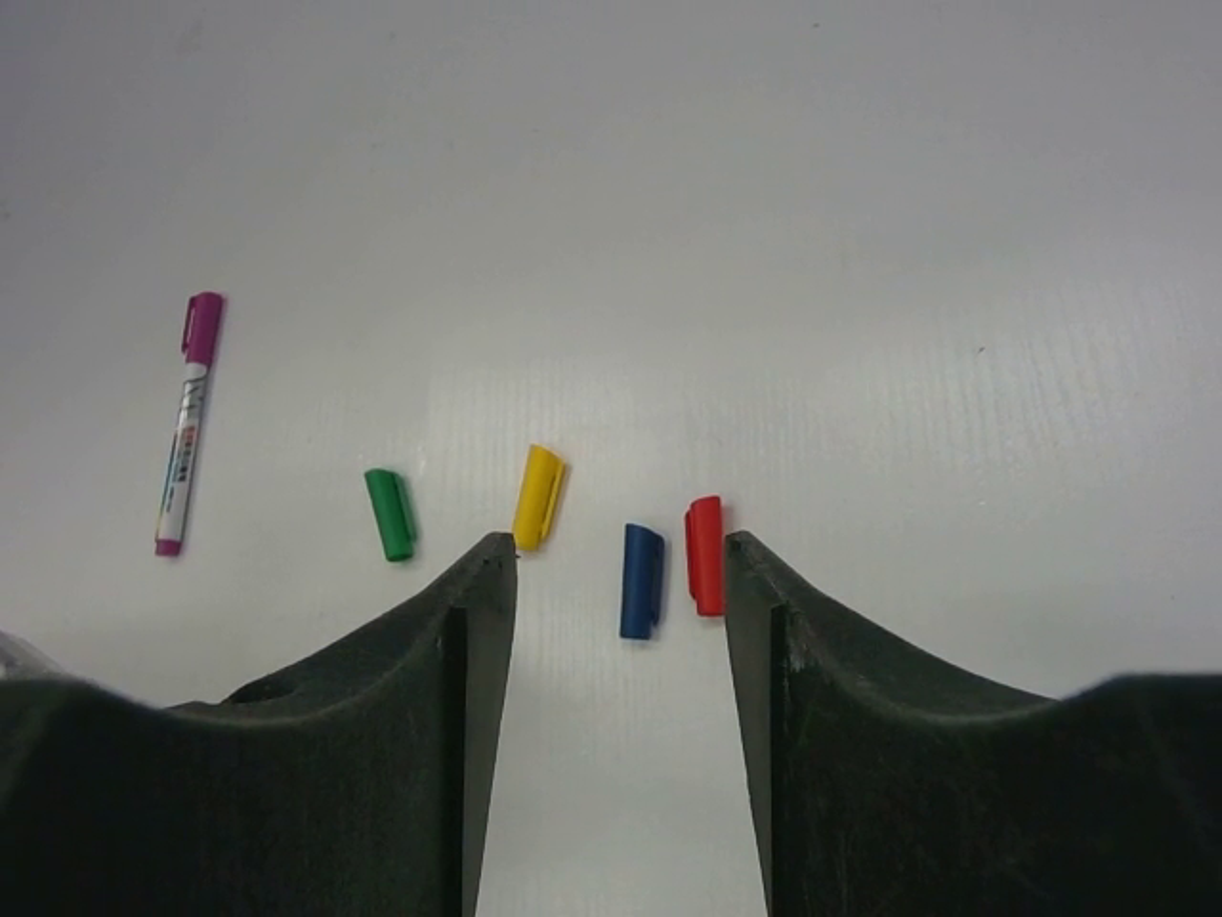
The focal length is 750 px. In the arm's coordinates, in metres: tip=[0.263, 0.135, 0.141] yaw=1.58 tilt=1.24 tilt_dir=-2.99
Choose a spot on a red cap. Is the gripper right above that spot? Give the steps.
Red cap: pixel (701, 520)
Going straight down, the gripper lands at: (756, 621)
Error right in the image ≈ -0.016 m
Error up in the image ≈ 0.035 m
Image right, in the arm's axes = (cos(yaw), sin(yaw)) = (cos(1.58), sin(1.58)) = (-0.009, 1.000)
Image up, in the arm's axes = (-sin(yaw), cos(yaw)) = (-1.000, -0.009)
Move = error right * image right + error up * image up = -0.016 * (-0.009, 1.000) + 0.035 * (-1.000, -0.009) = (-0.035, -0.016) m
Target = tip + move = (0.263, 0.135) + (-0.035, -0.016) = (0.228, 0.119) m
Length of the move = sqrt((-0.035)^2 + (-0.016)^2) = 0.038 m
Lined up (within 0.02 m)? 0.038 >= 0.02, so no
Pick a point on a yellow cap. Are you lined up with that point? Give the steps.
Yellow cap: pixel (545, 467)
Going straight down, the gripper lands at: (756, 621)
Error right in the image ≈ -0.077 m
Error up in the image ≈ 0.063 m
Image right, in the arm's axes = (cos(yaw), sin(yaw)) = (cos(1.58), sin(1.58)) = (-0.009, 1.000)
Image up, in the arm's axes = (-sin(yaw), cos(yaw)) = (-1.000, -0.009)
Move = error right * image right + error up * image up = -0.077 * (-0.009, 1.000) + 0.063 * (-1.000, -0.009) = (-0.062, -0.078) m
Target = tip + move = (0.263, 0.135) + (-0.062, -0.078) = (0.201, 0.057) m
Length of the move = sqrt((-0.062)^2 + (-0.078)^2) = 0.100 m
Lined up (within 0.02 m)? 0.100 >= 0.02, so no
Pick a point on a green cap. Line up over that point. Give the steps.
Green cap: pixel (388, 491)
Going straight down, the gripper lands at: (756, 621)
Error right in the image ≈ -0.151 m
Error up in the image ≈ 0.059 m
Image right, in the arm's axes = (cos(yaw), sin(yaw)) = (cos(1.58), sin(1.58)) = (-0.009, 1.000)
Image up, in the arm's axes = (-sin(yaw), cos(yaw)) = (-1.000, -0.009)
Move = error right * image right + error up * image up = -0.151 * (-0.009, 1.000) + 0.059 * (-1.000, -0.009) = (-0.058, -0.152) m
Target = tip + move = (0.263, 0.135) + (-0.058, -0.152) = (0.205, -0.017) m
Length of the move = sqrt((-0.058)^2 + (-0.152)^2) = 0.163 m
Lined up to begin with (within 0.02 m)? 0.163 >= 0.02, so no
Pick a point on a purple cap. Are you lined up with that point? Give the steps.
Purple cap: pixel (205, 306)
Going straight down, the gripper lands at: (756, 621)
Error right in the image ≈ -0.277 m
Error up in the image ≈ 0.173 m
Image right, in the arm's axes = (cos(yaw), sin(yaw)) = (cos(1.58), sin(1.58)) = (-0.009, 1.000)
Image up, in the arm's axes = (-sin(yaw), cos(yaw)) = (-1.000, -0.009)
Move = error right * image right + error up * image up = -0.277 * (-0.009, 1.000) + 0.173 * (-1.000, -0.009) = (-0.171, -0.279) m
Target = tip + move = (0.263, 0.135) + (-0.171, -0.279) = (0.092, -0.144) m
Length of the move = sqrt((-0.171)^2 + (-0.279)^2) = 0.327 m
Lined up (within 0.02 m)? 0.327 >= 0.02, so no
